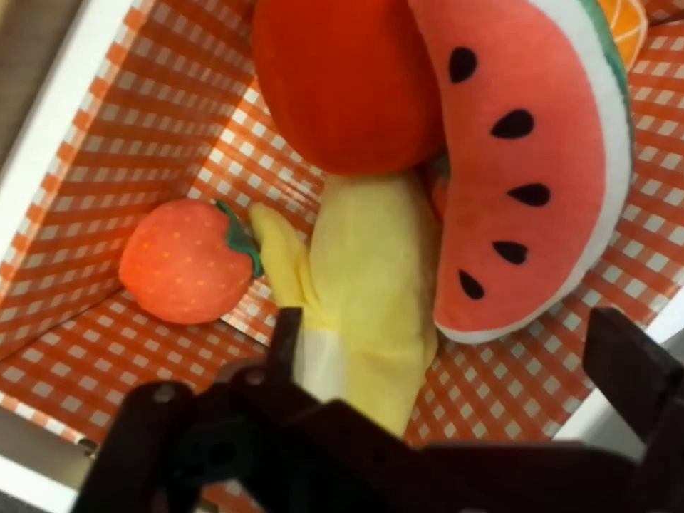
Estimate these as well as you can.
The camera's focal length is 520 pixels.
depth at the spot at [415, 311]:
21.0cm
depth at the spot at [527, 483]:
8.7cm
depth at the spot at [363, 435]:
8.9cm
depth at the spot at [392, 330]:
20.4cm
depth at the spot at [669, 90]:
19.8cm
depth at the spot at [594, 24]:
13.2cm
